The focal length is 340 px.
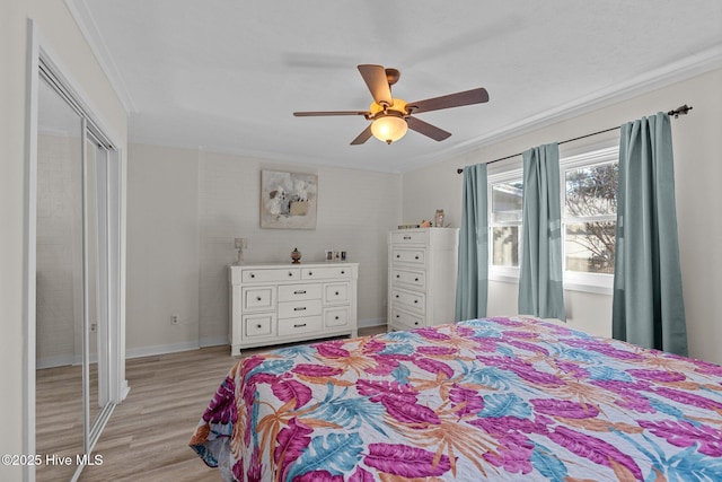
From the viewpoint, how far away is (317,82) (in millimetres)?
2492

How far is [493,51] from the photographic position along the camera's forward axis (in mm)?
2104

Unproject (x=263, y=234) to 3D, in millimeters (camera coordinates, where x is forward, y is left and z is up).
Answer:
(4484, 1279, 89)

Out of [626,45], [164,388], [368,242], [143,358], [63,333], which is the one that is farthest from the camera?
[368,242]

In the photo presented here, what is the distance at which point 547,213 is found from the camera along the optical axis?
3072 millimetres

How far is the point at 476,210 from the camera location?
3.82 meters

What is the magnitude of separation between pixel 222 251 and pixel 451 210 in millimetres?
2920

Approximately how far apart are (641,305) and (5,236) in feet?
11.1

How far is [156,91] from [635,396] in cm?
345

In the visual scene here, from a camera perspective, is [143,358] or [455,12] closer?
[455,12]

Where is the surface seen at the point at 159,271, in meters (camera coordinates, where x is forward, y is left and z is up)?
(3.89, 2.29, -0.35)

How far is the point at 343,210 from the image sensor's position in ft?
16.4

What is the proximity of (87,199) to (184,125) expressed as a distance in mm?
1694

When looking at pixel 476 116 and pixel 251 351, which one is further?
pixel 251 351

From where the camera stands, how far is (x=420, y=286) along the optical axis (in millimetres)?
4219

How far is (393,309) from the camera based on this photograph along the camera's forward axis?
471cm

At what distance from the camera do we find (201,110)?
3029 mm

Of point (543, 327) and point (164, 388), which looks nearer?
point (543, 327)

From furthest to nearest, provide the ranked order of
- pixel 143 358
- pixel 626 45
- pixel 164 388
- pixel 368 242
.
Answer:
pixel 368 242 → pixel 143 358 → pixel 164 388 → pixel 626 45

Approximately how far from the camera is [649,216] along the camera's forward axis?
2.37m

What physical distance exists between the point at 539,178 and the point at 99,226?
3596 mm

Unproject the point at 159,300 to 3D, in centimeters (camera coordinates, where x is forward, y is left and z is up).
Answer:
(389, 229, -68)

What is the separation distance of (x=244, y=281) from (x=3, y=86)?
9.69ft
